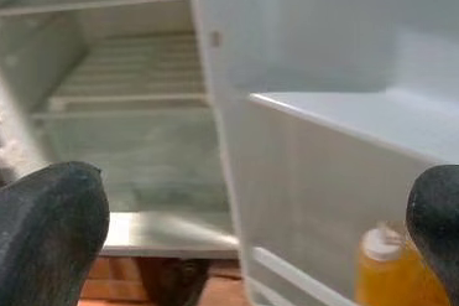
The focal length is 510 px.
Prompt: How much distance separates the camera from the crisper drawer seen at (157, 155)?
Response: Maybe 0.863 m.

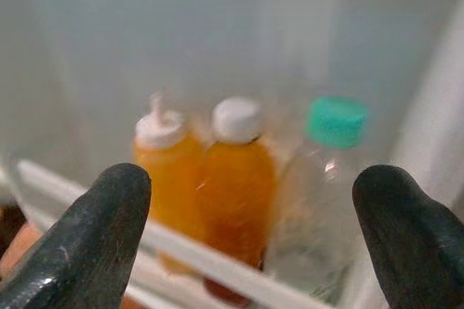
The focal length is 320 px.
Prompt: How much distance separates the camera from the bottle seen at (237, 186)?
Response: Maybe 0.215 m.

